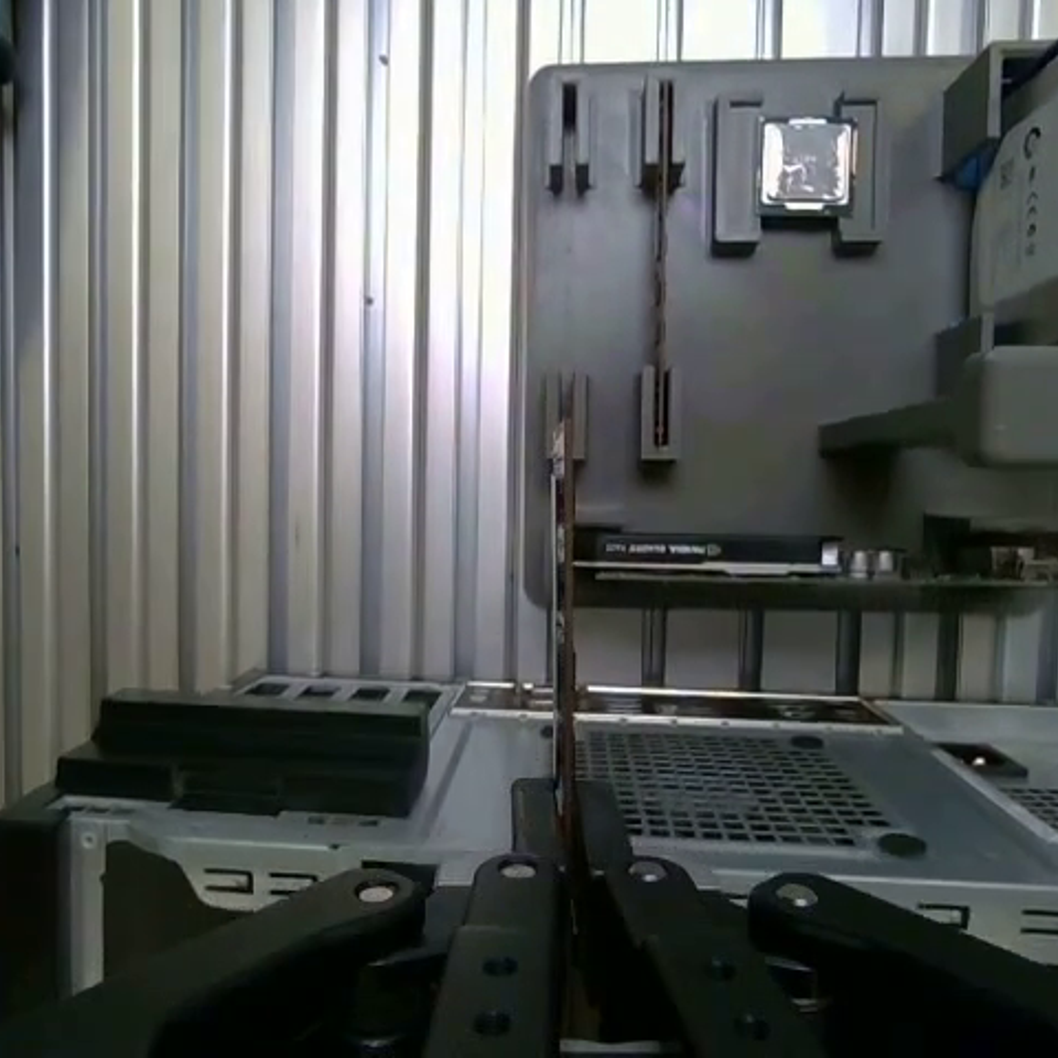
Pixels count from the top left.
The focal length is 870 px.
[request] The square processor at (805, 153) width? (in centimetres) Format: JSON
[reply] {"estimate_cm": 3.4}
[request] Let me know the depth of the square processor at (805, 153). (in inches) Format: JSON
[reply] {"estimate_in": 12.8}
